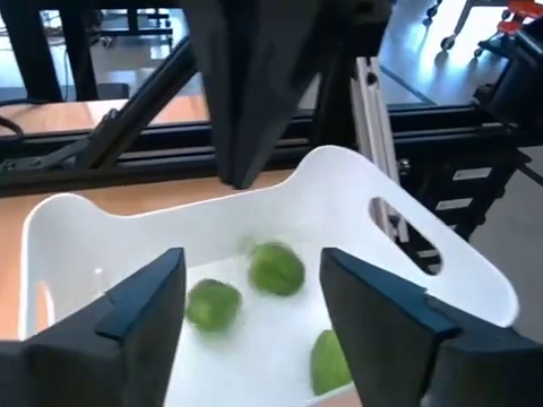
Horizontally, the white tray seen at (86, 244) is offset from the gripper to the left.
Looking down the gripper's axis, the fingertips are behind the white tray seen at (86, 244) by 4 inches.
